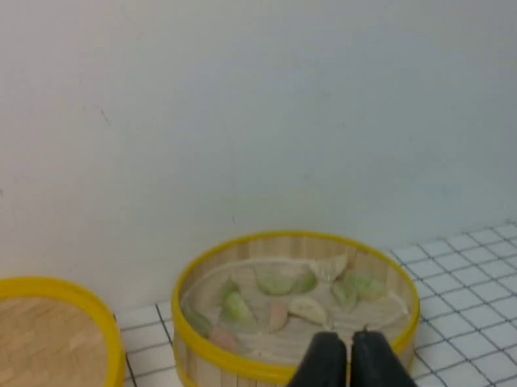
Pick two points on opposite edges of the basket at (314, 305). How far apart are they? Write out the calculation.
Real size ≈ 27.0 cm
Edges: (174, 358), (406, 271)
Size in pixels = √((406 − 174)² + (358 − 271)²) = 248 px
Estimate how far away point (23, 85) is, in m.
0.528
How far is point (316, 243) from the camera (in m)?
0.739
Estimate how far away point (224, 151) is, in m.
0.659
